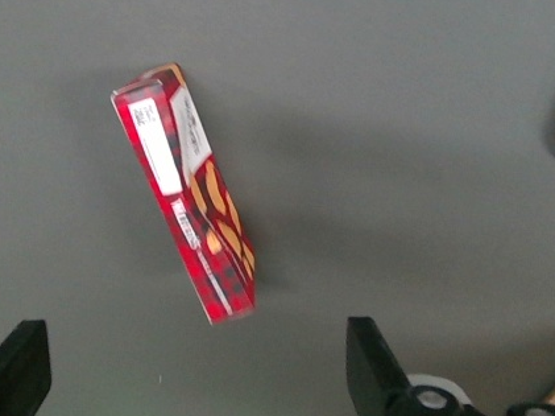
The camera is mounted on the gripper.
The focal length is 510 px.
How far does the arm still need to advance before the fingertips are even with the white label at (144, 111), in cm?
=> 23.0 cm
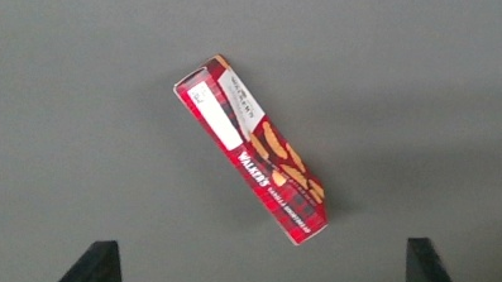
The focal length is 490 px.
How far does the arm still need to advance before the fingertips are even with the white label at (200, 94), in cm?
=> 32.6 cm
